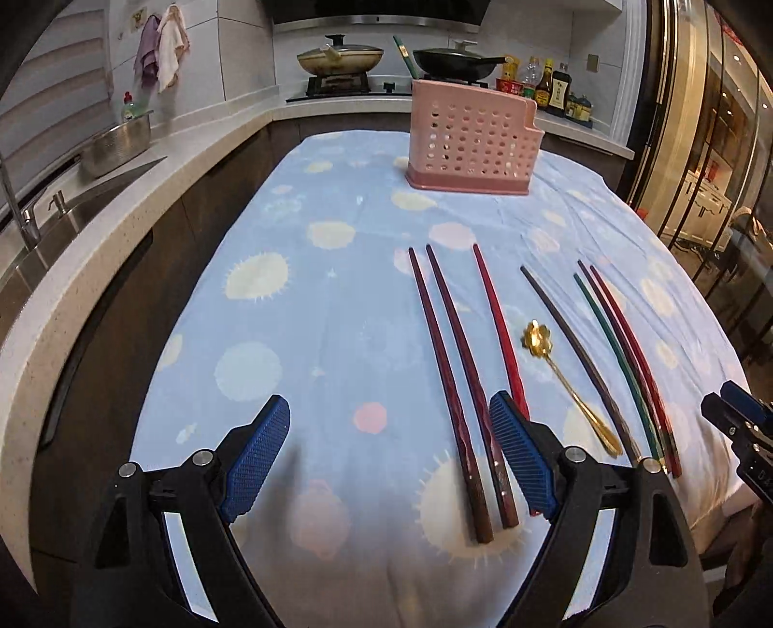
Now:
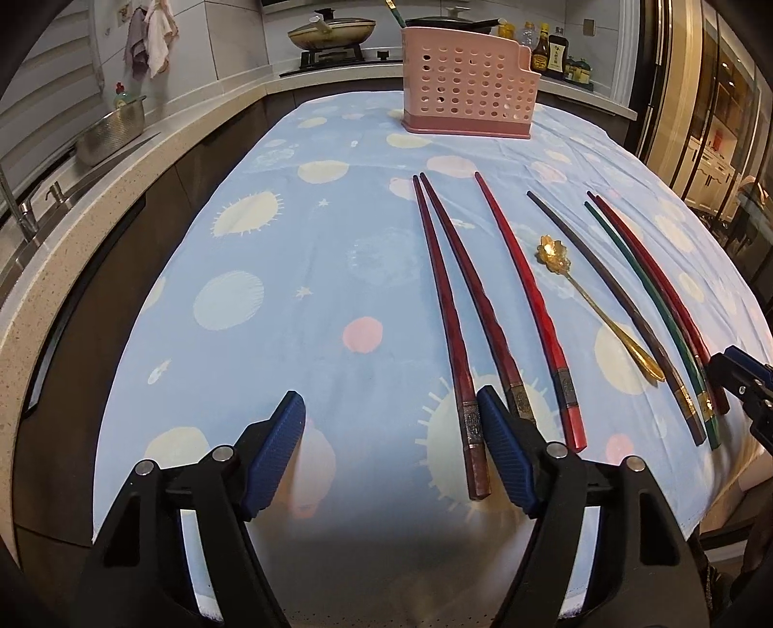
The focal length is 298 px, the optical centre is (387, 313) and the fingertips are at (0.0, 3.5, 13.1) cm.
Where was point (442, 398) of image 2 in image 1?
[433, 471]
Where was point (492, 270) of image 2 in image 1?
[482, 355]
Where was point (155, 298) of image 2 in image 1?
[172, 358]
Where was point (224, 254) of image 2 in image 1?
[239, 320]
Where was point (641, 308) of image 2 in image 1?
[611, 385]
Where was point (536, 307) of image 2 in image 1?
[516, 393]
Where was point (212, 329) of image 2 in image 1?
[236, 400]
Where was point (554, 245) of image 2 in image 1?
[540, 330]
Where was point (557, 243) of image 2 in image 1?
[543, 328]
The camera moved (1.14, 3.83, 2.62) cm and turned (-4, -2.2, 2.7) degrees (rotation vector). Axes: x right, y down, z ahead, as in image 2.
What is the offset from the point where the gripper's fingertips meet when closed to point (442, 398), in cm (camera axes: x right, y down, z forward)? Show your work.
Same point in image 1: (433, 471)
Lens distortion: too large to triangulate
Estimated depth ≈ 12.1 cm
Right of the camera ≈ 2.3 cm
Down from the camera ≈ 3.6 cm
From the fingertips = (right, down, depth) - fingertips = (2.3, 3.6, 12.1) - (0.0, 3.5, 13.1) = (2.3, 0.1, -1.0) cm
Between the fingers? maybe
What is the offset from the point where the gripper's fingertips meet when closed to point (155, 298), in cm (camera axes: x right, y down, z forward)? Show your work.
Same point in image 1: (172, 358)
Lens distortion: too large to triangulate
Estimated depth ≈ 16.6 cm
Right of the camera ≈ -16.7 cm
Down from the camera ≈ -1.1 cm
From the fingertips = (right, down, depth) - fingertips = (-16.7, -1.1, 16.6) - (0.0, 3.5, 13.1) = (-16.7, -4.6, 3.5) cm
Between the fingers? no
